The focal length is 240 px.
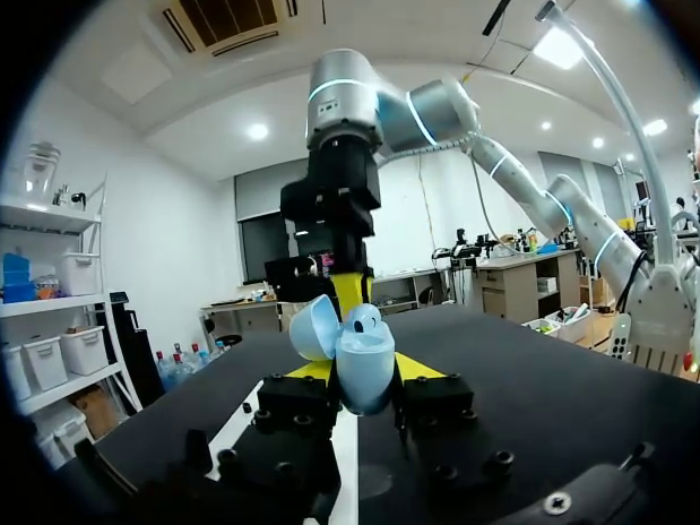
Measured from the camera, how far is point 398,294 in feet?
8.556

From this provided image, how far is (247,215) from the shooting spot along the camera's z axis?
2.976 m

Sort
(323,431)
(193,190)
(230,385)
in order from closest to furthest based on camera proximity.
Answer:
(323,431), (230,385), (193,190)

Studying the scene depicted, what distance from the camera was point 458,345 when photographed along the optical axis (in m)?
0.371

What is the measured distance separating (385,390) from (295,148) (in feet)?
9.846

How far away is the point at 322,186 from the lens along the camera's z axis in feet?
0.753

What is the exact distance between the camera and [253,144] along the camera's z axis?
229.6cm

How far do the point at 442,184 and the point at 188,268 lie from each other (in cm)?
312.7

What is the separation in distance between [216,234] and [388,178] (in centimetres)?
235.3

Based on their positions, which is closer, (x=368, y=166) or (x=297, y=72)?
(x=368, y=166)

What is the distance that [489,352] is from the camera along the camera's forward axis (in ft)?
1.016

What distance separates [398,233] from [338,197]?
8.412ft

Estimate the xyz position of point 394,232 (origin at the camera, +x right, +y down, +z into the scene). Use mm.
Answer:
(508, -348, 2712)

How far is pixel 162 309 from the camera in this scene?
1676 mm

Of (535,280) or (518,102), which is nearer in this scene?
(535,280)

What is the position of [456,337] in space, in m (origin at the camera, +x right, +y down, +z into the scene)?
(0.204, 0.146, 0.413)

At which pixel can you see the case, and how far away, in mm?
[364, 352], 91 mm

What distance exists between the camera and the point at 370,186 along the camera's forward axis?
23.1 cm
